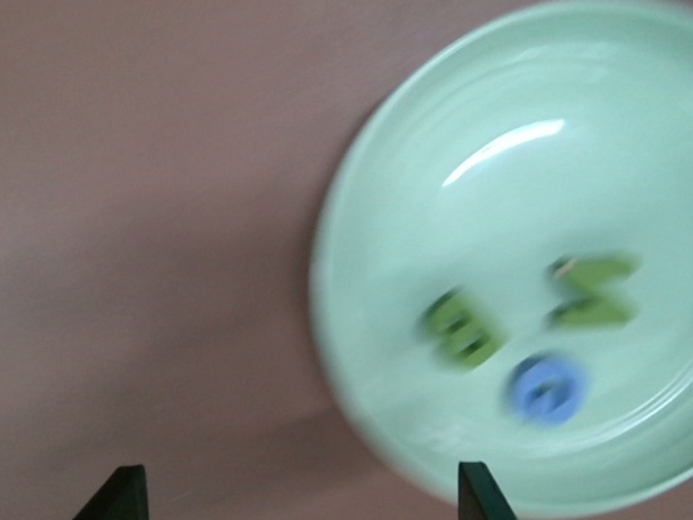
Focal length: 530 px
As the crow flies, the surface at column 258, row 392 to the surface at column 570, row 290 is 14.0 cm.
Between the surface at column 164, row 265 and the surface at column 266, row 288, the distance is 4.3 cm.
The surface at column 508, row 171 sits 21.3 cm from the camera.
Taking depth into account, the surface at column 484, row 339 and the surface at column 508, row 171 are 6.9 cm apart.
